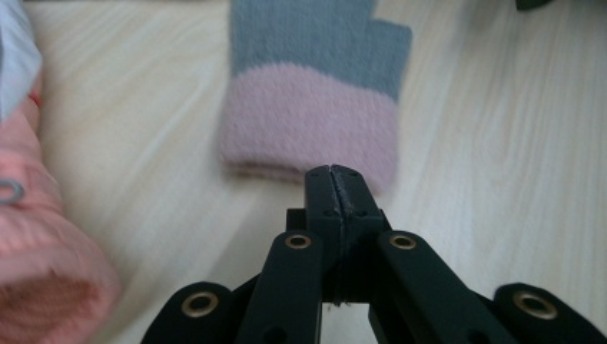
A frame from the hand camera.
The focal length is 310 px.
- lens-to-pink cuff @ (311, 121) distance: 5.8 inches
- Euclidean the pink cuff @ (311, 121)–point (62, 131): 4.6 inches
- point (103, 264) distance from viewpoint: 3.8 inches
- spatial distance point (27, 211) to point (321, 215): 3.6 inches
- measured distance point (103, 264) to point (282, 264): 2.7 inches
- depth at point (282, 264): 2.5 inches
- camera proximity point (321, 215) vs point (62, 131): point (321, 215)
